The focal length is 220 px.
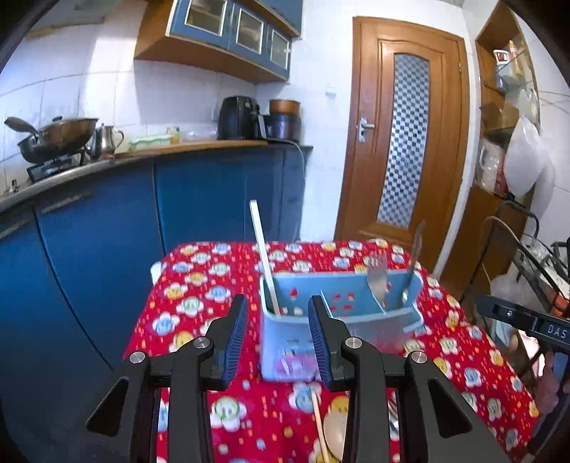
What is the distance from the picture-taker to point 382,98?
1.121 m

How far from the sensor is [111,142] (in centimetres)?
66.0

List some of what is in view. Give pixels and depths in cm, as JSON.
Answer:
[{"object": "blue caddy", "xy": [285, 341], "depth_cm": 18.0}, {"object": "white chopstick", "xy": [263, 252], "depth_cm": 21.1}, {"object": "wooden chopstick", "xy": [319, 424], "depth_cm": 16.4}, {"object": "darker utensil", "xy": [416, 256], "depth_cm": 23.0}, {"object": "fork", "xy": [378, 276], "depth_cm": 22.7}, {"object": "red tablecloth", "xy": [185, 296], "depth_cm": 32.2}]

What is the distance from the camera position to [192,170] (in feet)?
2.251

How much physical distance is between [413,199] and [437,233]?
30.5 cm

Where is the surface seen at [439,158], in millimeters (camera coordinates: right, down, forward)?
(1065, -574, 1110)

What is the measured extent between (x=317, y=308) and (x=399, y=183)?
1.529 meters

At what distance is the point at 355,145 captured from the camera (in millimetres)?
1350

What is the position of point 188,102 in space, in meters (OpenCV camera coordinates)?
(-0.542, -0.840, 1.030)

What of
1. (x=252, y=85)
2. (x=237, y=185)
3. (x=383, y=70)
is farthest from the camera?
(x=252, y=85)

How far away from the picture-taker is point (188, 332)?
0.260 metres

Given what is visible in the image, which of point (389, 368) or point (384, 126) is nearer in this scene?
point (389, 368)

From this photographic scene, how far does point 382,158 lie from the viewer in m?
1.302

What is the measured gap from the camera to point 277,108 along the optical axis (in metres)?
1.297

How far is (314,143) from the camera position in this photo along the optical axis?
1.495 meters

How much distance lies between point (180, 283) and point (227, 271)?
0.298 ft

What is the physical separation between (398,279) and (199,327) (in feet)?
0.872

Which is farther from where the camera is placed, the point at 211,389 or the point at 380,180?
the point at 380,180
